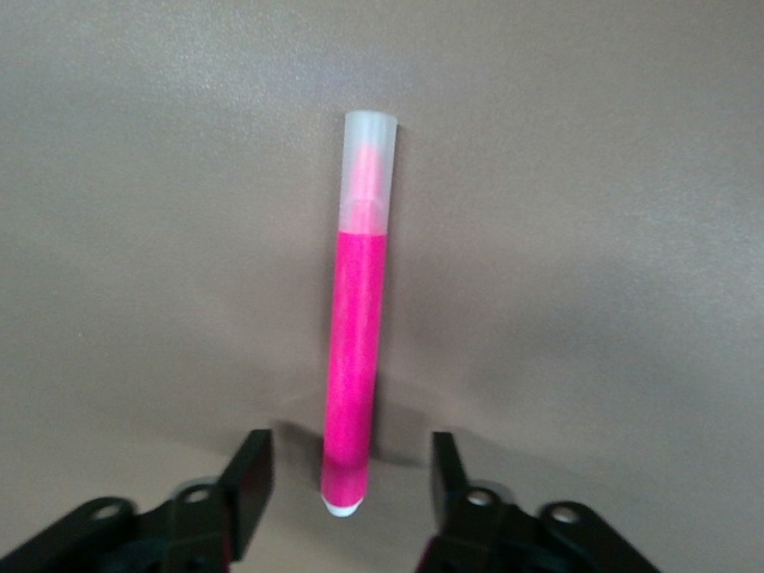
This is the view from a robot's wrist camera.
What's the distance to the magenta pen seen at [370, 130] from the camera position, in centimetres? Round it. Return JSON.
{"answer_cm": 13}

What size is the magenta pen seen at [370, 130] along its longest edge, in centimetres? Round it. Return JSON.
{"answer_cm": 13}

